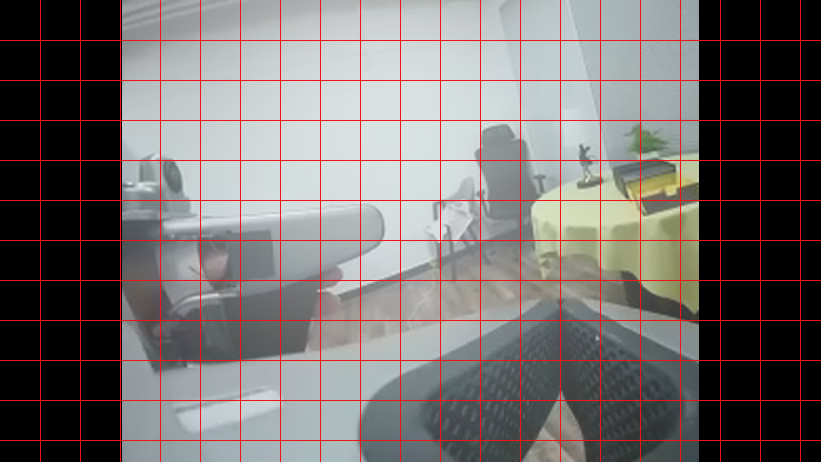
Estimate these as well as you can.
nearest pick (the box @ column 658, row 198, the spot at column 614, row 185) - the box @ column 658, row 198
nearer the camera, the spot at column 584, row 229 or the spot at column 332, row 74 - the spot at column 584, row 229
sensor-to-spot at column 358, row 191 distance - 3.10 m
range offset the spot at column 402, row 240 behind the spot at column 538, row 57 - 0.91 m
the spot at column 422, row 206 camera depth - 3.16 m
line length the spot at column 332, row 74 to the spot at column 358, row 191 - 1.10 m
